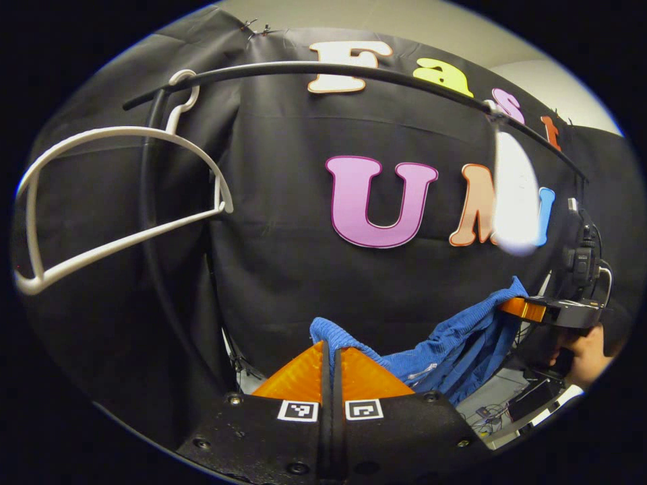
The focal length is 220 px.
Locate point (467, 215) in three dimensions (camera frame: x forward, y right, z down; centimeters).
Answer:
(55.6, 44.3, -9.9)

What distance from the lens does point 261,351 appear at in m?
0.67

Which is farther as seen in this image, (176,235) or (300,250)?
(300,250)

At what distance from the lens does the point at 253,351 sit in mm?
668

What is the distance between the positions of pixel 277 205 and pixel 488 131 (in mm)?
759

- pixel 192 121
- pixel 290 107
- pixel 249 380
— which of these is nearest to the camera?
pixel 192 121

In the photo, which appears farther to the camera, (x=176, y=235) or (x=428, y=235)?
(x=428, y=235)

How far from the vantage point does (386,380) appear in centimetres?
8.3

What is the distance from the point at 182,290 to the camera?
0.46 meters

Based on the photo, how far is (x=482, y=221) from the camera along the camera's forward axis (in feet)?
1.84

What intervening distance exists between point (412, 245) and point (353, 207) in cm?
21.8

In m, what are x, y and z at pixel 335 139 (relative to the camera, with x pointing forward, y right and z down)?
(0.527, 0.032, -0.318)

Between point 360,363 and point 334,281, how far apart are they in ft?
1.71

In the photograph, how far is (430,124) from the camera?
0.49m

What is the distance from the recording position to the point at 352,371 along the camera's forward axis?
0.09 m

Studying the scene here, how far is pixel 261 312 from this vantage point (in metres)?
0.62

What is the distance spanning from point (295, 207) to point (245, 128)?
0.30m

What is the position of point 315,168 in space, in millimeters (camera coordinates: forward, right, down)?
(547, -24, -225)

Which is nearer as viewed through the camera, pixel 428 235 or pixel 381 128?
pixel 381 128

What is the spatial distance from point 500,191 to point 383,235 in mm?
462

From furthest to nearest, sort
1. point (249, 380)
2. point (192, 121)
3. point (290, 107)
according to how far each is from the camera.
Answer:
point (249, 380) → point (290, 107) → point (192, 121)

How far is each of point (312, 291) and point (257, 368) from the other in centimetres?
47.3

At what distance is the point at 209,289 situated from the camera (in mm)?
563
